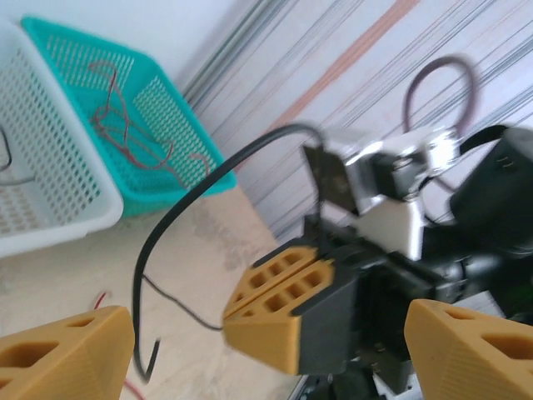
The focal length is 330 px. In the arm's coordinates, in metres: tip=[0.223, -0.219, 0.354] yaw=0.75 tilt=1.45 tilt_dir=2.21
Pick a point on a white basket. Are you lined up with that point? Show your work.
White basket: at (72, 200)
Going straight down, the gripper lands: below the image
Error right in the image: about -0.075 m
Error up in the image: about 0.272 m
Image right, in the arm's axes = (cos(yaw), sin(yaw)) = (cos(0.75), sin(0.75)) = (0.732, 0.682)
Image up, in the arm's axes = (-sin(yaw), cos(yaw)) = (-0.682, 0.732)
Move = error right * image right + error up * image up = -0.075 * (0.732, 0.682) + 0.272 * (-0.682, 0.732) = (-0.240, 0.148) m
Goal = tip + move = (0.223, -0.219) + (-0.240, 0.148) = (-0.017, -0.071) m
Length of the move = sqrt((-0.240)^2 + 0.148^2) = 0.282 m
Lined up (within 0.02 m)? 0.282 >= 0.02, so no
